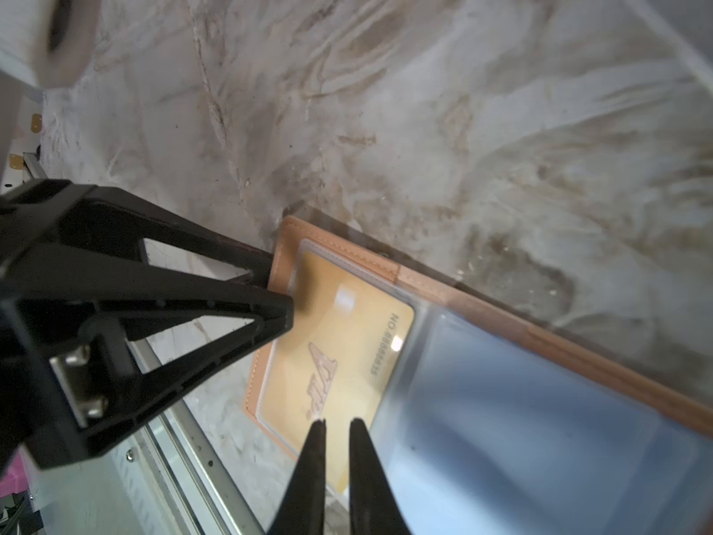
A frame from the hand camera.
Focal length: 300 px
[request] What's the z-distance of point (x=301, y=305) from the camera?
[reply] 13.3 cm
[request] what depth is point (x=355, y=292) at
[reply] 12.0 cm
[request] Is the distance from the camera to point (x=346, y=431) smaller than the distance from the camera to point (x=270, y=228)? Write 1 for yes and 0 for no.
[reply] 1
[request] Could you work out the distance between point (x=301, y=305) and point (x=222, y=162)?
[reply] 9.8 cm
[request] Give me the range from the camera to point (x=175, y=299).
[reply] 9.3 cm
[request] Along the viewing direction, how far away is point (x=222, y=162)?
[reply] 17.0 cm
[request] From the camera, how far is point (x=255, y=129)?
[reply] 15.4 cm
